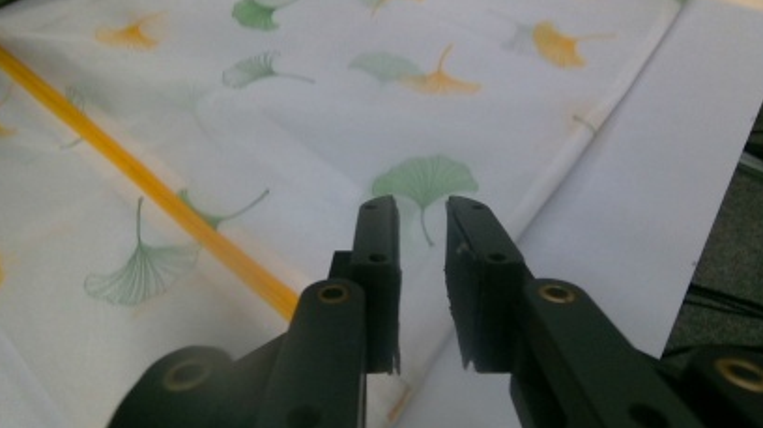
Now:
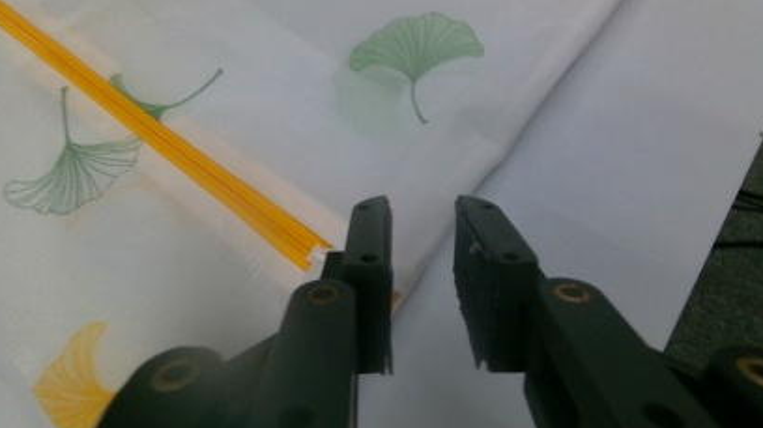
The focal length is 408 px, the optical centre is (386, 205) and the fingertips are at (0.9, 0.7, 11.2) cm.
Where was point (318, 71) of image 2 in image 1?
[346, 196]
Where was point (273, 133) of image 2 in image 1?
[308, 245]
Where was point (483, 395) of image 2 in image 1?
out of view
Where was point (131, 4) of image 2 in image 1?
[200, 133]
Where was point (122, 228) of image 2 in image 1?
[180, 321]
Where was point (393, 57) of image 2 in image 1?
[407, 187]
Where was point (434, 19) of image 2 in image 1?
[439, 160]
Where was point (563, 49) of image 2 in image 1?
[541, 189]
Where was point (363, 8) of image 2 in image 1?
[384, 147]
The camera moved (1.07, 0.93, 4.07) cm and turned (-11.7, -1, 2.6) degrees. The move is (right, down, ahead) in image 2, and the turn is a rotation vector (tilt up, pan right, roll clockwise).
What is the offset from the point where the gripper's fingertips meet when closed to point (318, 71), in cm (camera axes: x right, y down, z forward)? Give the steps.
Same point in image 1: (346, 196)
Lens distortion: small
Without the rotation = (346, 196) rotated by (11.7, 1, -2.6) degrees = (350, 113)
Parallax in y = 113 - 71 = 42 px
Pixels from centre = 113 - 205 = -92 px
Depth = (focal length * move down - pixels from centre * move ahead) / parallax = (408 * 0.93 - (-92) * 4.07) / 42 = (379.44 - (-374.44)) / 42 = 753.88 / 42 = 17.9 cm
Right of the camera = (x - centre x) * depth / focal length = (318 - 386) * 17.9 / 408 = -3.0 cm
Down from the camera = (y - centre y) * depth / focal length = (71 - 205) * 17.9 / 408 = -5.9 cm
From the fingertips = (right, down, depth) - fingertips = (-3.0, -5.9, 17.9) - (0.9, 0.7, 11.2) = (-3.9, -6.6, 6.7) cm
Between the fingers? no
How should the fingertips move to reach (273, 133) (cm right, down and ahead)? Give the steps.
Same point in image 1: (308, 245)
Lens distortion: small
Without the rotation = (308, 245) rotated by (11.7, 1, -2.6) degrees = (315, 165)
Parallax in x = 315 - 273 = 42 px
Pixels from centre = 315 - 386 = -71 px
Depth = (focal length * move right - pixels from centre * move ahead) / parallax = (408 * 1.07 - (-71) * 4.07) / 42 = (436.56 - (-288.97)) / 42 = 725.53 / 42 = 17.3 cm
Right of the camera = (x - centre x) * depth / focal length = (273 - 386) * 17.3 / 408 = -4.8 cm
Down from the camera = (y - centre y) * depth / focal length = (133 - 205) * 17.3 / 408 = -3.1 cm
From the fingertips = (right, down, depth) - fingertips = (-4.8, -3.1, 17.3) - (0.9, 0.7, 11.2) = (-5.7, -3.8, 6.1) cm
Between the fingers? no
